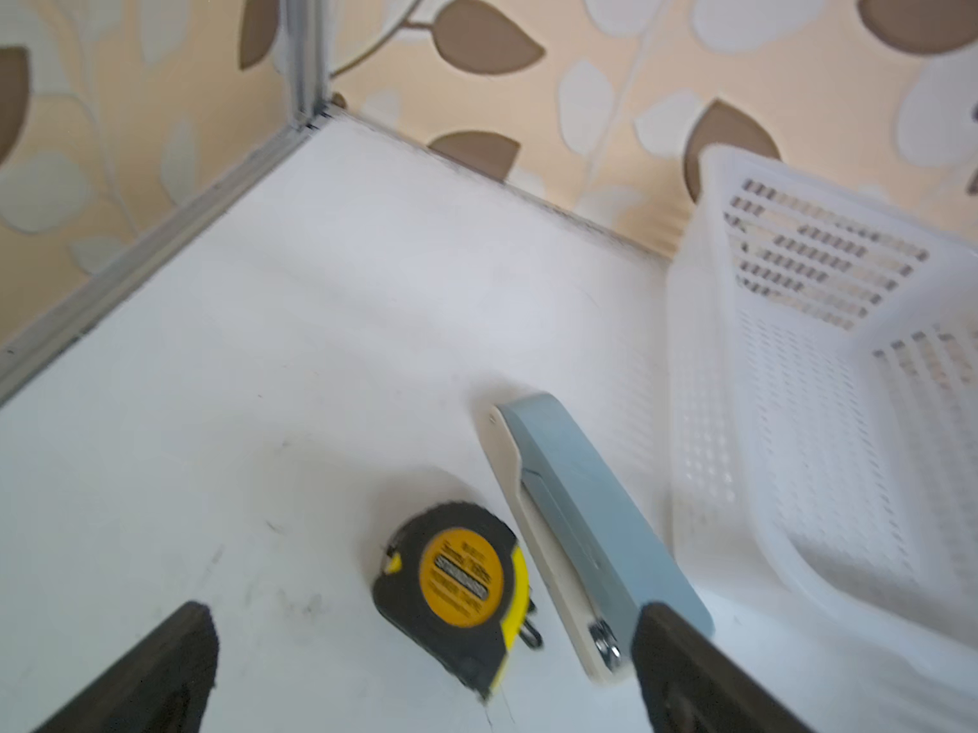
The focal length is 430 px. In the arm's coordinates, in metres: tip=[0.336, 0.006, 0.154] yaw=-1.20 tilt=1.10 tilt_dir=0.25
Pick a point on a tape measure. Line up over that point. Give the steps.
Tape measure: at (450, 591)
Where the gripper would land: (354, 678)
Error right in the image ≈ 0.039 m
Error up in the image ≈ 0.031 m
Image right, in the arm's axes = (cos(yaw), sin(yaw)) = (cos(-1.20), sin(-1.20)) = (0.362, -0.932)
Image up, in the arm's axes = (-sin(yaw), cos(yaw)) = (0.932, 0.362)
Move = error right × image right + error up × image up = 0.039 × (0.362, -0.932) + 0.031 × (0.932, 0.362) = (0.043, -0.025) m
Target = tip + move = (0.336, 0.006) + (0.043, -0.025) = (0.379, -0.019) m
Length of the move = √(0.043² + (-0.025)²) = 0.050 m
Lined up before the move (within 0.02 m)? 0.050 ≥ 0.02, so no
